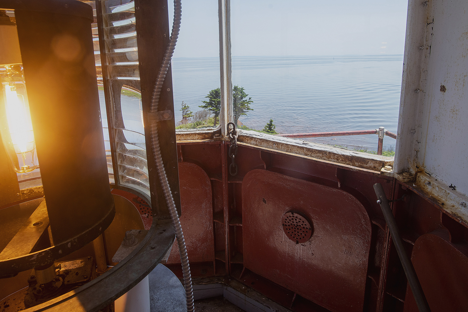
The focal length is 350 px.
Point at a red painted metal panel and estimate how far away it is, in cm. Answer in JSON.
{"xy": [318, 255], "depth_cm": 118.3}
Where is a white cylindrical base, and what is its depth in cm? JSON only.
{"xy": [2, 44], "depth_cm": 58.6}
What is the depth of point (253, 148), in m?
1.282
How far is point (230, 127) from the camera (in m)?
1.335
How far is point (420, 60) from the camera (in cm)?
89.4
